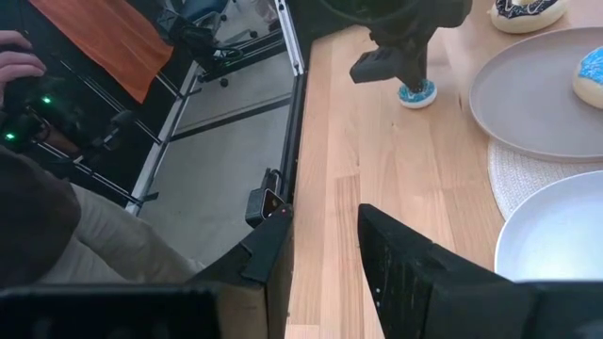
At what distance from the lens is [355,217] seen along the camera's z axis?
14.55 inches

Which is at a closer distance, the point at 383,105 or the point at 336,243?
the point at 336,243

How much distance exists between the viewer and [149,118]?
8.157 feet

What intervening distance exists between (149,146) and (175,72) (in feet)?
2.796

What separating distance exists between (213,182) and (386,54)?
1681 mm

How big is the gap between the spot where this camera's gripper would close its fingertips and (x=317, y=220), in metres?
0.287

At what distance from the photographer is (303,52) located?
635 mm

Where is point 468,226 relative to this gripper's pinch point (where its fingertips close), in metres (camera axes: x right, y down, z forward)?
(0.158, 0.040, 0.195)

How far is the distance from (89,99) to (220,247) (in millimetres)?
1434

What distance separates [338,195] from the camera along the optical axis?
39.8 cm

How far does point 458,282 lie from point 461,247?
10.99 inches

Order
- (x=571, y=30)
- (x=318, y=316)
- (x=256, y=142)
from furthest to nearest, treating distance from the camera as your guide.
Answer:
(x=256, y=142)
(x=571, y=30)
(x=318, y=316)

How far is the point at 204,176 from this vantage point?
1.952m

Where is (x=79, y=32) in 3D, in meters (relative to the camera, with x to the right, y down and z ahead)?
(-1.527, -0.939, 2.091)

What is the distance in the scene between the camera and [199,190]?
189.6 centimetres

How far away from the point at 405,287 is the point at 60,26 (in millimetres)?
2677

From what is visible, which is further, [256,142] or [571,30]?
[256,142]

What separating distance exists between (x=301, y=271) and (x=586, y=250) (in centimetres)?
26.5

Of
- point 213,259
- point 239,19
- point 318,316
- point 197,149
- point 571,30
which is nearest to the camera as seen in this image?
point 318,316

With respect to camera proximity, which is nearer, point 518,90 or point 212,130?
point 518,90

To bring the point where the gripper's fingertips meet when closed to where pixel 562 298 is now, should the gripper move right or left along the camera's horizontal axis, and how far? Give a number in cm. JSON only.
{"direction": "right", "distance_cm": 1.8}

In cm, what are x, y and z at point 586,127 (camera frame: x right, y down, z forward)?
(28.7, -4.1, 30.4)

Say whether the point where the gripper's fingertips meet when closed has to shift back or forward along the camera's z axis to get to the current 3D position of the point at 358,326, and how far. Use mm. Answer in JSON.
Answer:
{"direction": "forward", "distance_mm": 188}

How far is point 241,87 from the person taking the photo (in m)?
2.446

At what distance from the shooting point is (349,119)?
1.557ft

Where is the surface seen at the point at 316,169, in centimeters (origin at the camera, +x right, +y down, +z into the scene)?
(2.3, 0.1, 44.5)

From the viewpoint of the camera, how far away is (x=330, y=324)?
31.0 cm
